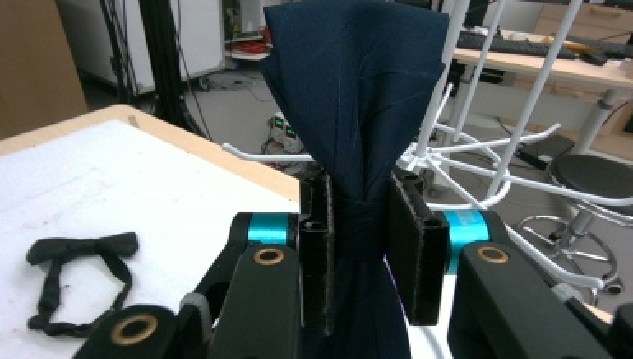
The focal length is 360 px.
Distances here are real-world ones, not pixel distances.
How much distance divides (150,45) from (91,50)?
104.2 cm

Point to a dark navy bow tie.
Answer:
(354, 88)

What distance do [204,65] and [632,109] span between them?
2.578m

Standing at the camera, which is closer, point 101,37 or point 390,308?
point 390,308

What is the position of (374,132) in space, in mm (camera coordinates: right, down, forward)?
(15, -12, 95)

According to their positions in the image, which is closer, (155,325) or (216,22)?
(155,325)

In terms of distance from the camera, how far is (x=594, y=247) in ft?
4.362

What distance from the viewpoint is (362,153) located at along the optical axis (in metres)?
0.095

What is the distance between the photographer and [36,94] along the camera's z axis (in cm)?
165.7

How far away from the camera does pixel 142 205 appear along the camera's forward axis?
0.458 meters

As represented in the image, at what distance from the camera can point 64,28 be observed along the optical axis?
2055 mm

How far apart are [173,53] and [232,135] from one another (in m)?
0.685

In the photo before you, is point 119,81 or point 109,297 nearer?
point 109,297

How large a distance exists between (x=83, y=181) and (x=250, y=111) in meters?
1.814

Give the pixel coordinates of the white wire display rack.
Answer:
(484,153)

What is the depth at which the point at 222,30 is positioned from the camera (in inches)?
96.06

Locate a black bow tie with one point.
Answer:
[74, 269]

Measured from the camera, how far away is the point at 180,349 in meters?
0.056

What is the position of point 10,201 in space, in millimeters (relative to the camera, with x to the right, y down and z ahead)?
(-379, 28, 445)

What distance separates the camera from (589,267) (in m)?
1.246
